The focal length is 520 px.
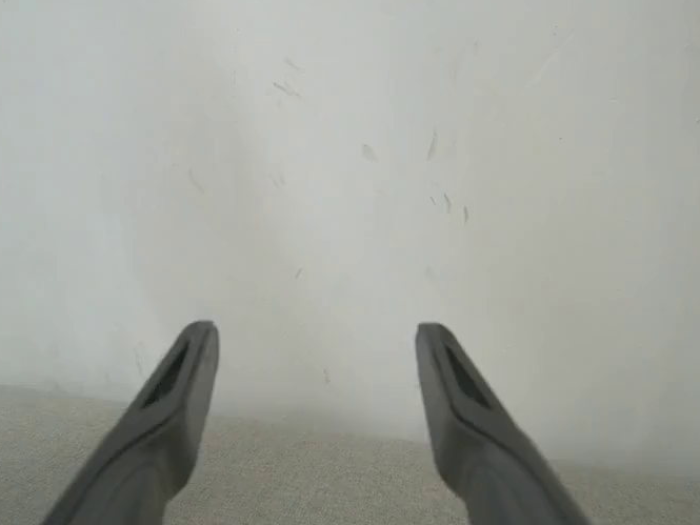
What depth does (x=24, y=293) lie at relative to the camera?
0.695 meters

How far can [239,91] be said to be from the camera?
1.780 ft

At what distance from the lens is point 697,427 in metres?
0.504

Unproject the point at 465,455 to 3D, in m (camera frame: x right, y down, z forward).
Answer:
(0.019, 0.031, 0.083)

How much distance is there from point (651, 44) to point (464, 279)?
24.8 centimetres

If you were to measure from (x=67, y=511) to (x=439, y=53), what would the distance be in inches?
19.35

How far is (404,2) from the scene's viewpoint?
0.484m

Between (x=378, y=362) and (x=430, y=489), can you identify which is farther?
(x=378, y=362)

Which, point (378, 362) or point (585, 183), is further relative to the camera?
point (378, 362)

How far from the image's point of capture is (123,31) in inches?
21.95

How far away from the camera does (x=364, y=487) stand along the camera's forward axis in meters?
0.384

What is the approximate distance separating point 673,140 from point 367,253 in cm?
28.6

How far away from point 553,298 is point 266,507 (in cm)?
33.3

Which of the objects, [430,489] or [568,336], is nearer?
[430,489]

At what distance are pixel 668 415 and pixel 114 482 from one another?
572 mm

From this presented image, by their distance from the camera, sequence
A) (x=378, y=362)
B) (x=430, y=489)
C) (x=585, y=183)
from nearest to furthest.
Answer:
(x=430, y=489) < (x=585, y=183) < (x=378, y=362)

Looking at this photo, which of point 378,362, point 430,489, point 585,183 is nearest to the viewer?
point 430,489

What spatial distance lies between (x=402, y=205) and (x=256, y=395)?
0.297 metres

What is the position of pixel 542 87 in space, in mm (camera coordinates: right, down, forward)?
(166, -151, 474)

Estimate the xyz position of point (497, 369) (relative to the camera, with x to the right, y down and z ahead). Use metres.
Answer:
(0.153, 0.112, 0.543)

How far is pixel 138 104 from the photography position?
57.6 cm

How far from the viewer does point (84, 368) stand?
70.0 cm

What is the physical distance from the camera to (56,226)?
651 millimetres
